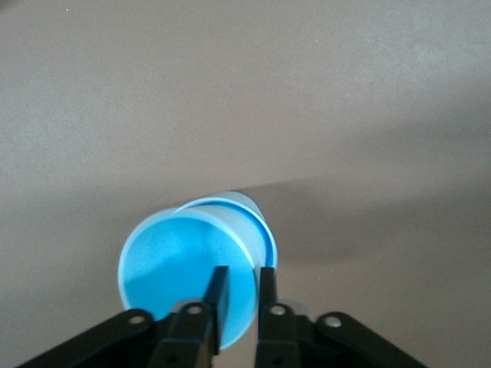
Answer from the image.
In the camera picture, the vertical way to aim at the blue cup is up.
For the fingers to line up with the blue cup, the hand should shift 0.045 metres to the left.
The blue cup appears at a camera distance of 0.199 metres.
